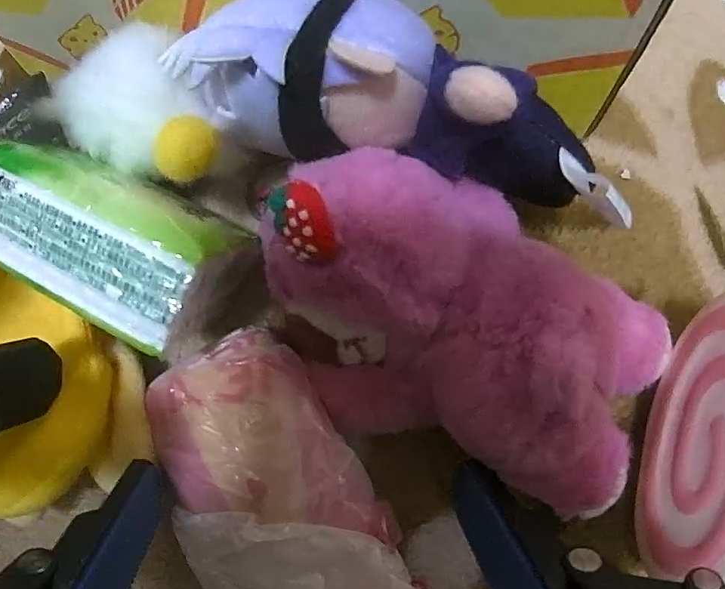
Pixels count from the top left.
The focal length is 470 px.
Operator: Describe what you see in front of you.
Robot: A pink plush toy with a strawberry decoration lies on a patterned tan surface, surrounded by other soft toys and wrapped items. Behind it are a purple plush and a fluffy white item, with a green package to the left and a pink swirl-patterned object to the right. Dark gripper fingers show at the bottom of the view.
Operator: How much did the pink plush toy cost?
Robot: I can't tell its price from the photo.
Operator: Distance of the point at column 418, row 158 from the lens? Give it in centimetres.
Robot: approx. 9.7 centimeters
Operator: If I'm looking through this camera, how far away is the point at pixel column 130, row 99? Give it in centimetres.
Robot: approx. 9.3 centimeters
